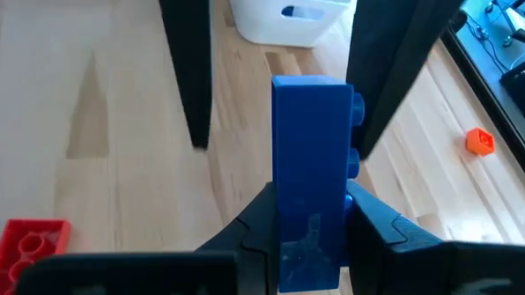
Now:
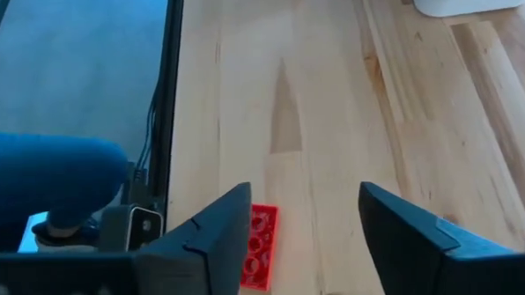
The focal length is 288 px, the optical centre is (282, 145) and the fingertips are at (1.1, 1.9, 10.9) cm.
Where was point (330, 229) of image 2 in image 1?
[137, 240]
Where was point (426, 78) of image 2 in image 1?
[243, 93]
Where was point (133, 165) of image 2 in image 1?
out of view
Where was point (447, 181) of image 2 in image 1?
[256, 184]
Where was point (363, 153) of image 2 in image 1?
[178, 159]
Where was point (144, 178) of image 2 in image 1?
out of view
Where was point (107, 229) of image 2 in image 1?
out of view
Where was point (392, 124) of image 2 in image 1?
[210, 132]
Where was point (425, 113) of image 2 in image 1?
[240, 123]
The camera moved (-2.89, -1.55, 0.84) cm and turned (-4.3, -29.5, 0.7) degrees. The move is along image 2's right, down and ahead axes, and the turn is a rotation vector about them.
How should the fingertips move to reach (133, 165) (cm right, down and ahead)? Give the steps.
Same point in image 1: out of view, so can't triangulate
Estimated depth ≈ 24.8 cm
Right of the camera = (x − centre x) × depth / focal length = (133 − 282) × 24.8 / 288 = -12.8 cm
Down from the camera = (y − centre y) × depth / focal length = (165 − 145) × 24.8 / 288 = 1.7 cm
From the fingertips = (right, down, depth) − fingertips = (-12.8, 1.7, 24.8) − (1.1, 1.9, 10.9) = (-13.9, -0.2, 13.9) cm
Between the fingers? no
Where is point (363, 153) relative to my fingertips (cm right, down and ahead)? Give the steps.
Same point in image 1: (178, 159)
Lens distortion: small
With the camera's turn undone = (178, 159) rotated by (4.3, 29.5, -0.7) degrees = (331, 137)
Shift in x = 331 − 363 = -32 px
Pixels from centre = 331 − 282 = 49 px
Depth = (focal length × move right − pixels from centre × move ahead) / shift = (288 × (-2.89) − 49 × 0.84) / (-32) = (-832.32 − 41.16) / (-32) = -873.48 / (-32) = 27.3 cm
Right of the camera = (x − centre x) × depth / focal length = (363 − 282) × 27.3 / 288 = 7.7 cm
Down from the camera = (y − centre y) × depth / focal length = (153 − 145) × 27.3 / 288 = 0.8 cm
From the fingertips = (right, down, depth) − fingertips = (7.7, 0.8, 27.3) − (1.1, 1.9, 10.9) = (6.6, -1.1, 16.4) cm
Between the fingers? no
